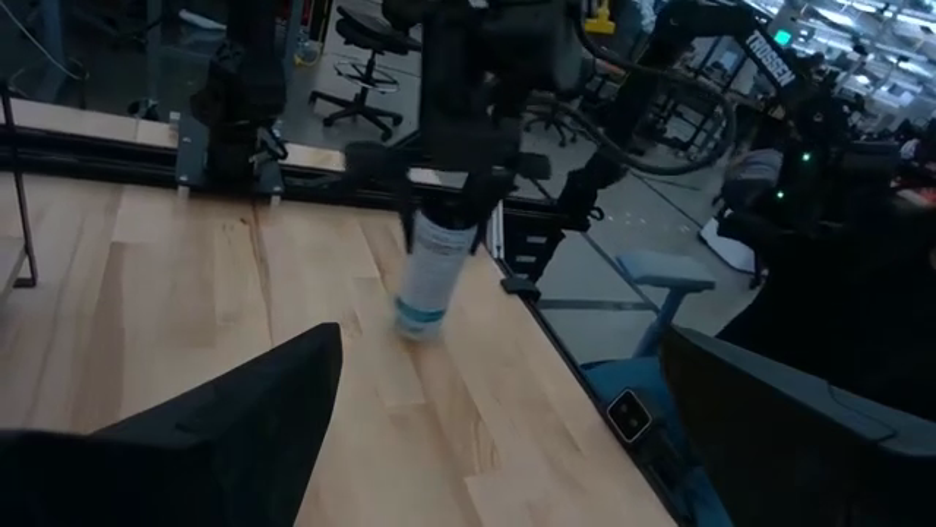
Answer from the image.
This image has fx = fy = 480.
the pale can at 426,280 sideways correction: left 2 inches
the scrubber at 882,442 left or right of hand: can't see any scrubber
